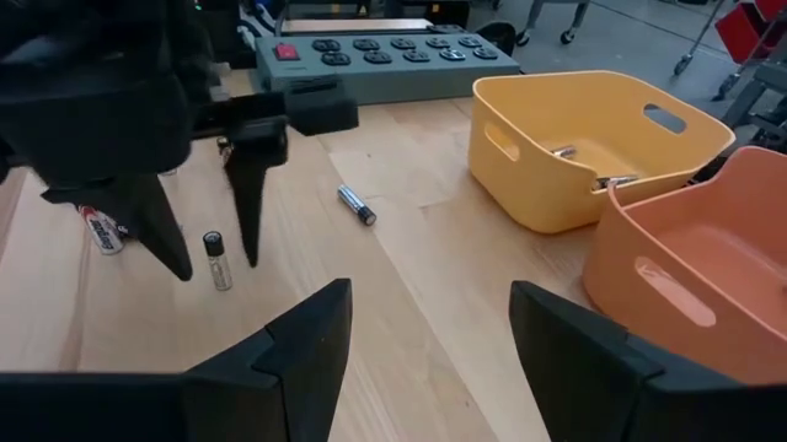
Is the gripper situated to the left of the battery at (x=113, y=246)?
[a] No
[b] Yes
a
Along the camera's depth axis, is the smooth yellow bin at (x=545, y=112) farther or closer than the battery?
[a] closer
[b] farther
b
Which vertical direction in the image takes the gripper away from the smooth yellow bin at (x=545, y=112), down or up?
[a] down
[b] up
a
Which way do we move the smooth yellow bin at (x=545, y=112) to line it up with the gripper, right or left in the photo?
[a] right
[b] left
b
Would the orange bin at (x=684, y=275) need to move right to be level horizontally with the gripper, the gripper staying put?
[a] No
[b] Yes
a
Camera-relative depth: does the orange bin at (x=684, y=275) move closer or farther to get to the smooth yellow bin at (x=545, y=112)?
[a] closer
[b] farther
b
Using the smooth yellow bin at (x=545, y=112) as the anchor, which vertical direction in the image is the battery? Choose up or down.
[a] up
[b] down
b
